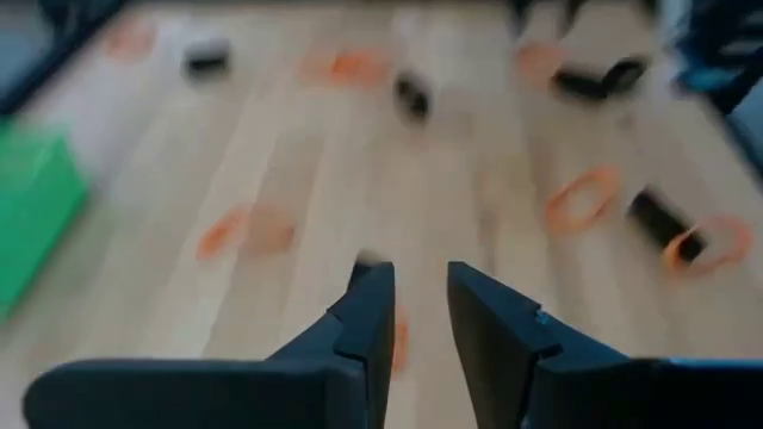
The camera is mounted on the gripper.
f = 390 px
Operator: I want to add a text label beside the orange strip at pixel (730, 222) on its side away from the gripper. Should it go to the left or right of the orange strip?
A) left
B) right
Robot: B
Operator: Hit the orange strip from its right side, as seen in the image: would it move toward the picture's middle?
A) yes
B) no
Robot: A
